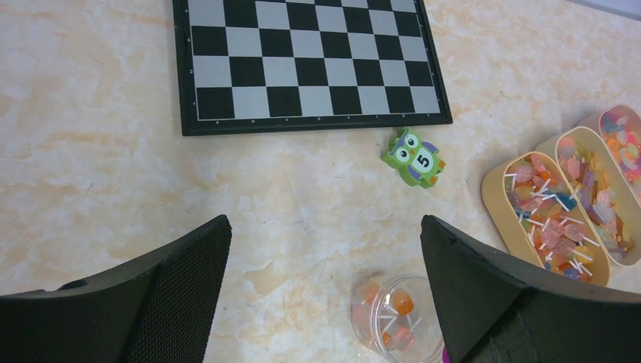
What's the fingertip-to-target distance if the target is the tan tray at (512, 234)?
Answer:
About 33.4 centimeters straight-line.
